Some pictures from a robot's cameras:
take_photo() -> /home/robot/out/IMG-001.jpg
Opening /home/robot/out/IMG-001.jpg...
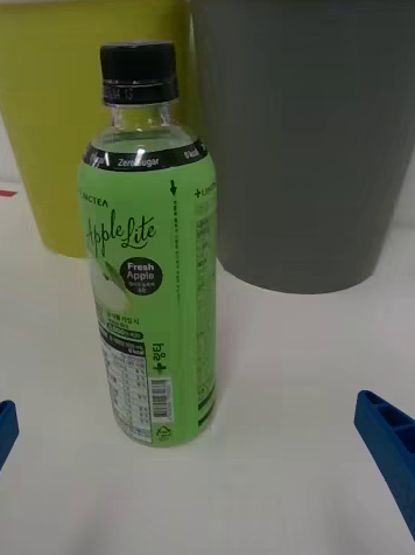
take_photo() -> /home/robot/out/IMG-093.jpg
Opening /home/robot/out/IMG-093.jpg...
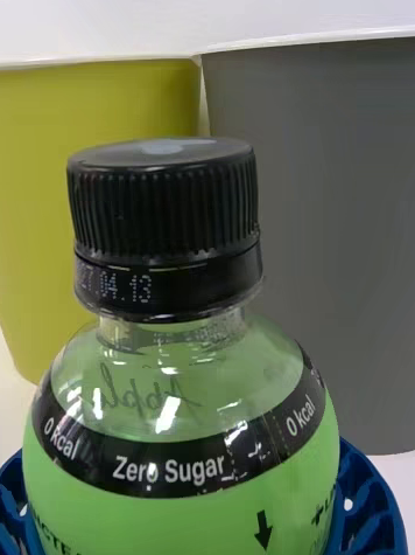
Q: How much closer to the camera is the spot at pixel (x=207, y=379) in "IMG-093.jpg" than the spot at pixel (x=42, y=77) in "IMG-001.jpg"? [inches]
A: 10.9 in
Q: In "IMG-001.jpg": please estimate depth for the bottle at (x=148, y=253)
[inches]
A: 7.6 in
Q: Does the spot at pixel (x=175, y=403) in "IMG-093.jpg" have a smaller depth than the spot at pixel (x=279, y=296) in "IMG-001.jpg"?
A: yes
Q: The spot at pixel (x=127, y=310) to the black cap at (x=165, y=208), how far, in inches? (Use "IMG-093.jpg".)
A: 0.8 in
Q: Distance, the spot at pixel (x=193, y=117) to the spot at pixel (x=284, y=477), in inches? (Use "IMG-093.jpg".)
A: 10.0 in
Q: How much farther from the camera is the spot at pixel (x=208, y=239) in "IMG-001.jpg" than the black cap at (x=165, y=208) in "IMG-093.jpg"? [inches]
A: 5.4 in
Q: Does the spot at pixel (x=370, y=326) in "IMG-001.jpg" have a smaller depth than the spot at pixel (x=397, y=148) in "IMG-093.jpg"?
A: no
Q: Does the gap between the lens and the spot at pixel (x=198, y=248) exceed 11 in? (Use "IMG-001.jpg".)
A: no
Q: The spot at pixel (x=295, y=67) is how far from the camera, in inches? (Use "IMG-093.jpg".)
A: 7.5 in
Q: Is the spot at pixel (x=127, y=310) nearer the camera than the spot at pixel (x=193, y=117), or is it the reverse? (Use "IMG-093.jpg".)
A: the spot at pixel (x=127, y=310)
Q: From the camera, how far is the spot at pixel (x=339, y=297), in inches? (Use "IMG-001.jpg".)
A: 15.7 in
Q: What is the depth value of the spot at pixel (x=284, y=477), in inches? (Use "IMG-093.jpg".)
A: 3.2 in
